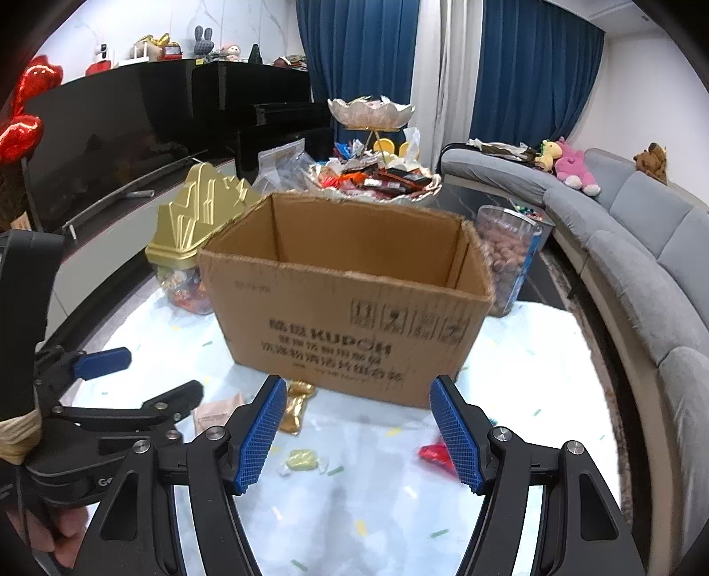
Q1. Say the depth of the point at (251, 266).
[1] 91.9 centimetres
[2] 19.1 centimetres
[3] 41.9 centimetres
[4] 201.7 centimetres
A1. 2

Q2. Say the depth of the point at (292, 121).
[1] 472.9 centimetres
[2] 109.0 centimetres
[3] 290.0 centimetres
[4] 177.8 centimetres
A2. 4

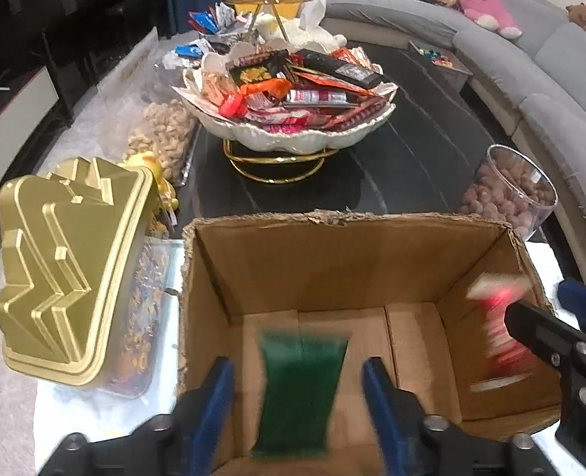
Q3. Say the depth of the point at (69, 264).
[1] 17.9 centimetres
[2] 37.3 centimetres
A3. 1

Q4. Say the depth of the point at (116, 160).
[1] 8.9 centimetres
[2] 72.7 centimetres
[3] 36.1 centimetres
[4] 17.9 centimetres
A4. 3

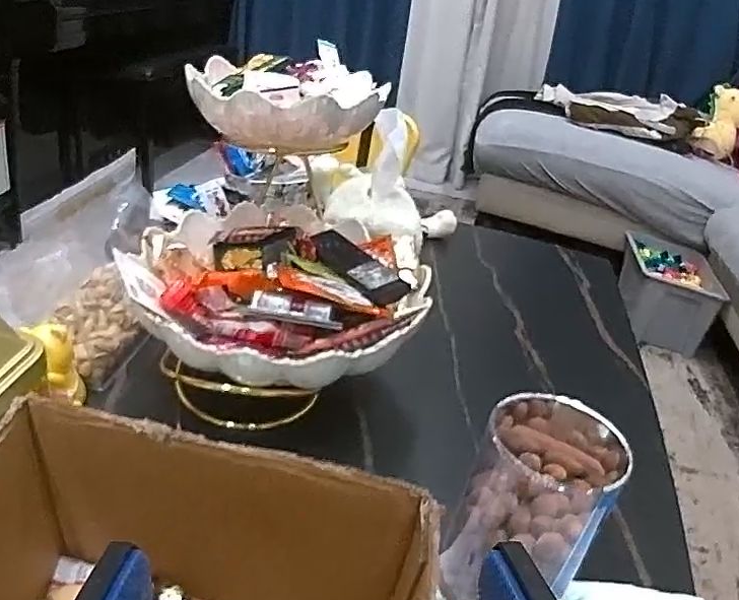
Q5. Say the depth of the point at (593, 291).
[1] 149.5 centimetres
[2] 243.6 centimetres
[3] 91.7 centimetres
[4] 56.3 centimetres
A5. 3

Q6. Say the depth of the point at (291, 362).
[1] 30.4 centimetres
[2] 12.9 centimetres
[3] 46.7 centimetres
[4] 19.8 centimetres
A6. 3

